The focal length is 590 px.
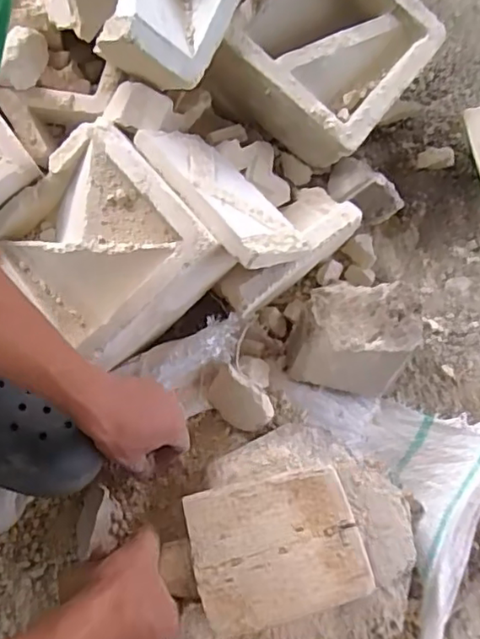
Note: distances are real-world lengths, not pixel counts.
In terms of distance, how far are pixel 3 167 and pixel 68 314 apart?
6.55 inches

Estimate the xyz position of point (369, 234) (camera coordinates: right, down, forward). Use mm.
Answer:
(147, -107, 728)

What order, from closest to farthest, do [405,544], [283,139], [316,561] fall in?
[316,561]
[405,544]
[283,139]

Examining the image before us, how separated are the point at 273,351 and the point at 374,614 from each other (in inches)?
10.05

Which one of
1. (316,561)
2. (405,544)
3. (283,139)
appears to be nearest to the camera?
(316,561)

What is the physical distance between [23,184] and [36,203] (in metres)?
0.025

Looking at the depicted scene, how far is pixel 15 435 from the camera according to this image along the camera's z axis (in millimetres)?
519

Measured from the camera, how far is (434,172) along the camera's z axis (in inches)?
30.26

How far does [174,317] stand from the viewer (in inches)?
24.42

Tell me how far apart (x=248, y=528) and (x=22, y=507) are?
0.226 meters

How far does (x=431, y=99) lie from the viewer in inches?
31.76

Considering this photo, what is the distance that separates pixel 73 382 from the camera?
441mm

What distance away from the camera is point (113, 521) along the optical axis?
594 millimetres

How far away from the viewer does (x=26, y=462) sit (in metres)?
0.519

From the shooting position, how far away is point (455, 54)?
2.648 ft

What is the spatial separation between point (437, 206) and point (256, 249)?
32.3cm

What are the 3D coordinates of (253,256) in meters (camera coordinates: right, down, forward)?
(0.008, -0.061, 0.543)

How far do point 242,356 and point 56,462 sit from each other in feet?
0.760

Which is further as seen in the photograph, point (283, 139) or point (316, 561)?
point (283, 139)

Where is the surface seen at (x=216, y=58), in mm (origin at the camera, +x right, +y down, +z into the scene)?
(-28, -284, 611)

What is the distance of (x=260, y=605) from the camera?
0.522 meters

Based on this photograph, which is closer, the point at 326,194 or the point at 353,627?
the point at 353,627

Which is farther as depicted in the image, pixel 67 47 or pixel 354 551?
pixel 67 47
